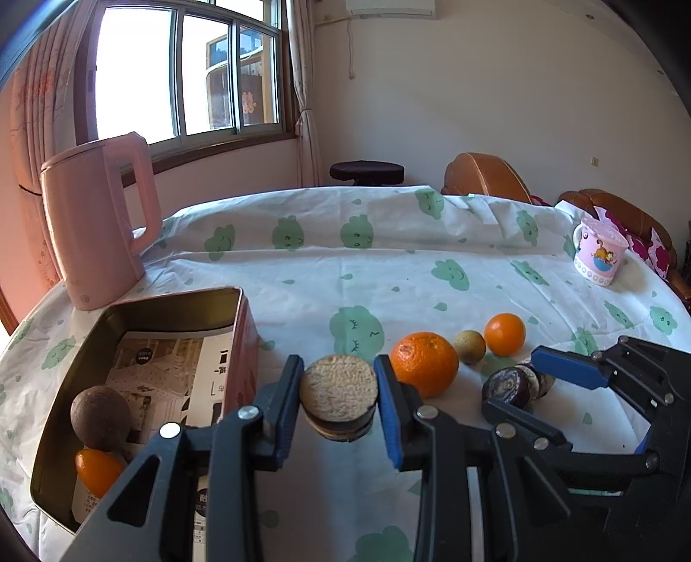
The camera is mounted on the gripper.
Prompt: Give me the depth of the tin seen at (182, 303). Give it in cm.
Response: Maybe 19.8 cm.

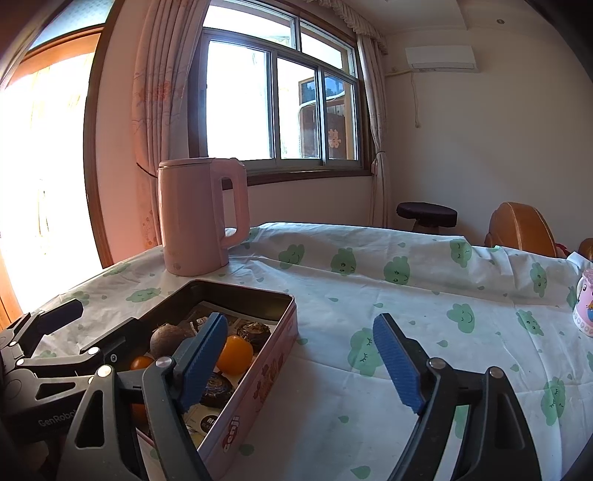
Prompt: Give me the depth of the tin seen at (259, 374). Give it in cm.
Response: Maybe 15.9 cm.

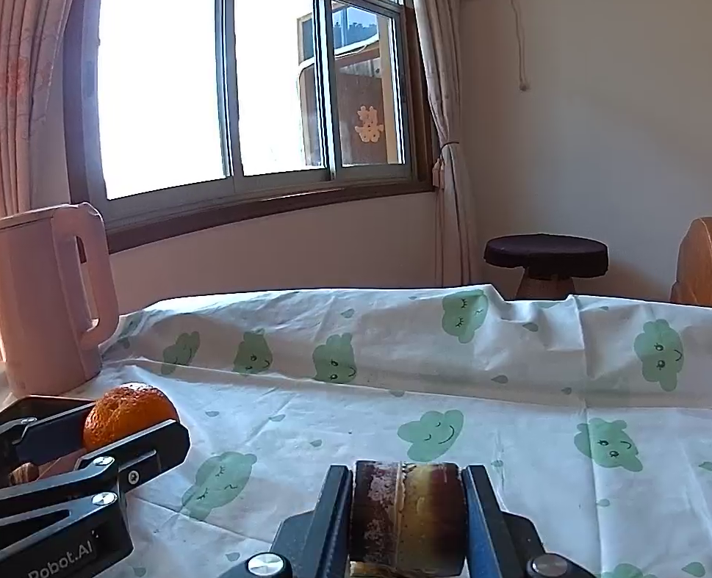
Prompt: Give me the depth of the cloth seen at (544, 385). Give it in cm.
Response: Maybe 33.4 cm.

